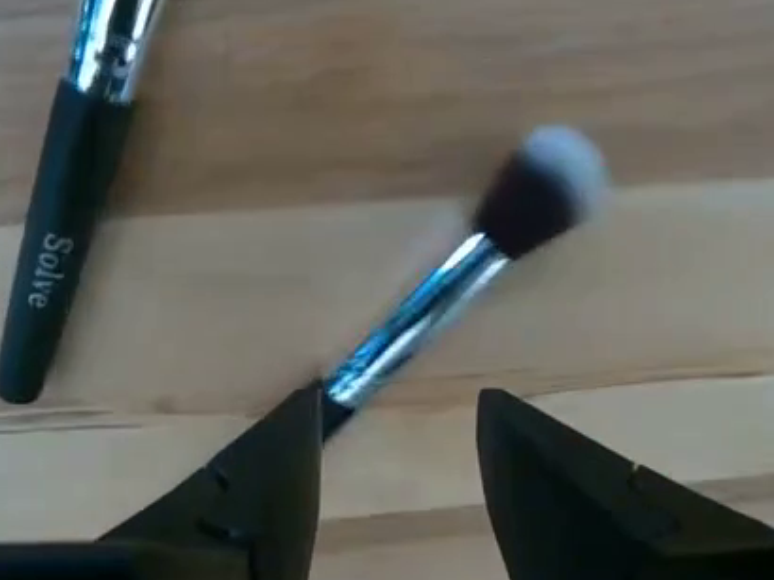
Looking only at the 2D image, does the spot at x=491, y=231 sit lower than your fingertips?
No.
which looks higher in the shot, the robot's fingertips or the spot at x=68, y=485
In the shot, the robot's fingertips appear higher than the spot at x=68, y=485.
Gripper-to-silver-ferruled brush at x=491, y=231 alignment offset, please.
About 0.019m to the right and 0.025m up.
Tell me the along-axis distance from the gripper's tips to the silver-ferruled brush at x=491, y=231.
Roughly 0.032m ahead of the tips.
